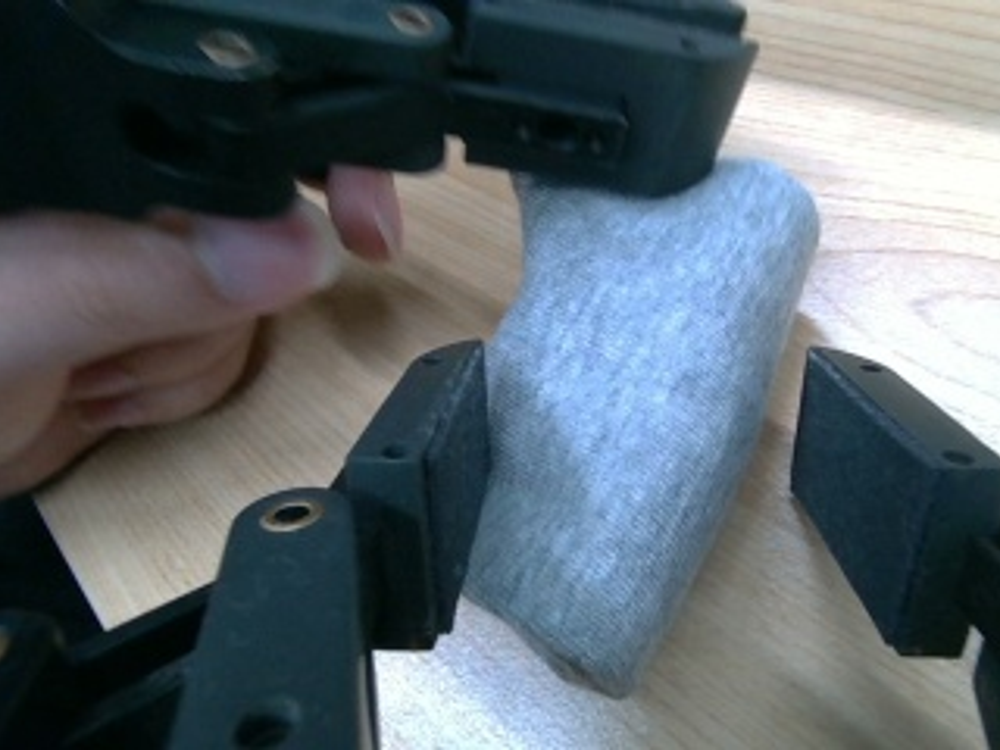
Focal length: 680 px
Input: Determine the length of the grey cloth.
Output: About 7.0 centimeters.
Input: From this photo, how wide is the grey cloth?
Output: 3.7 centimeters or so.
